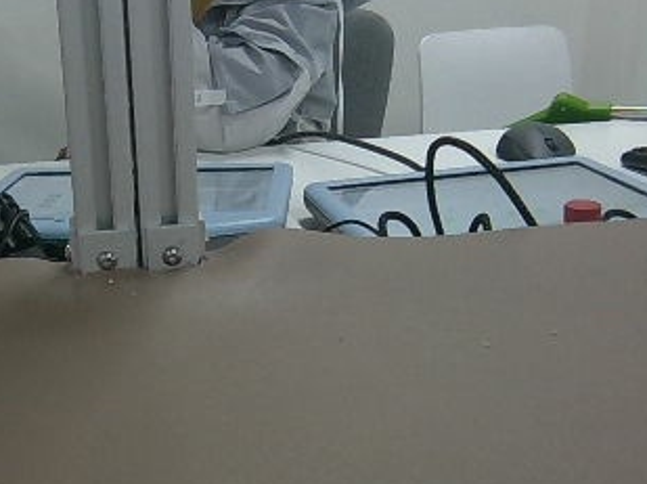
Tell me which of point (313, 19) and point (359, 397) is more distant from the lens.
Point (313, 19)
